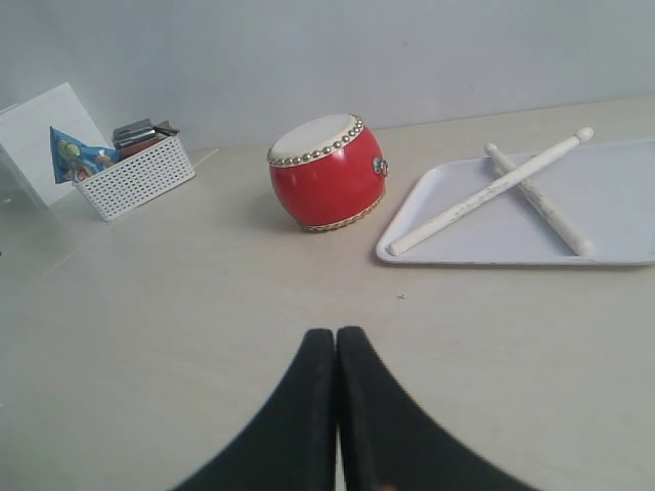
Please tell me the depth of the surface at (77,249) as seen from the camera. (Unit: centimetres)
roughly 93.4 centimetres
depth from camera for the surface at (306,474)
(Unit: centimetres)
roughly 6.4 centimetres
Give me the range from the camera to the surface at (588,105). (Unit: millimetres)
roughly 643 millimetres
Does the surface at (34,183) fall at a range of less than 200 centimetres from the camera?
yes
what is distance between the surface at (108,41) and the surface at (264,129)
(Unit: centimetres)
roughly 44.0 centimetres
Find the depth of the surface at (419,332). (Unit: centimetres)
roughly 41.4 centimetres
